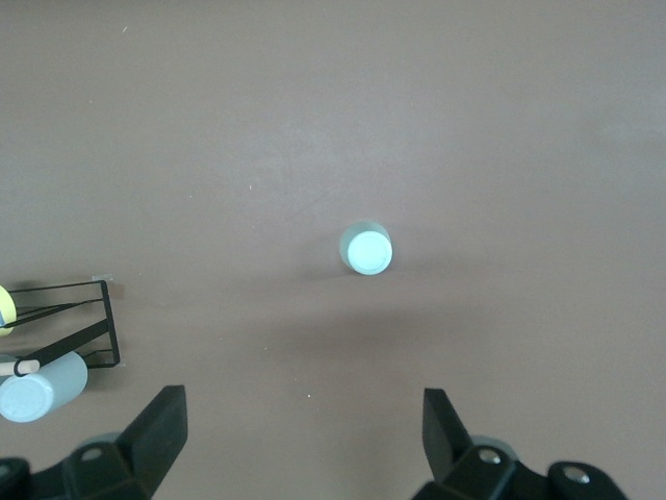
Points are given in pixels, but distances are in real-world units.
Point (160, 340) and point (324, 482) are 34.1 centimeters apart.
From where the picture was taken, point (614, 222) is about 58.7 centimeters away.
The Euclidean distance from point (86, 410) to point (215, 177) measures 41.7 centimeters.
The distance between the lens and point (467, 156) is 57.6 centimeters.
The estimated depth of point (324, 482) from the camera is 63.5 centimeters.
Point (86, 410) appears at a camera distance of 62.1 centimeters.
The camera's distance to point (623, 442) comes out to 62.8 centimeters.
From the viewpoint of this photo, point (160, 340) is 60.8 centimeters away.
